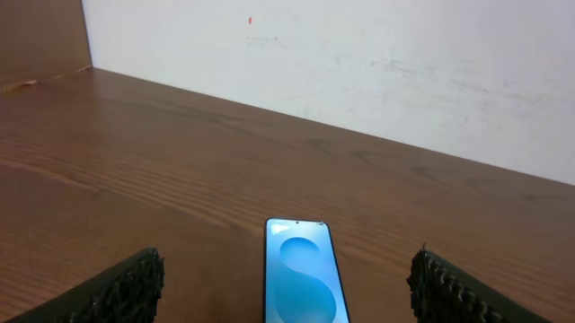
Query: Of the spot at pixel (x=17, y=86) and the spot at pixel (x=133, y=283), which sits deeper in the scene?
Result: spot at pixel (x=17, y=86)
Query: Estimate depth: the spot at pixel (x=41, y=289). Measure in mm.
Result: 238
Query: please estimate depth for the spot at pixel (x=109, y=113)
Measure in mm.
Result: 498
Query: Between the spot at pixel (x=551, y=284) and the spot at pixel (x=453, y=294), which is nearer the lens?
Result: spot at pixel (x=453, y=294)
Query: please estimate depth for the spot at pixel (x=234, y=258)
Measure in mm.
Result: 296
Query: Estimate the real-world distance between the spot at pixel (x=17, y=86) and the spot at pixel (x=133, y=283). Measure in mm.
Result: 651
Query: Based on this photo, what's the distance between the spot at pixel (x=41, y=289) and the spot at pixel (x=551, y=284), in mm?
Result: 527
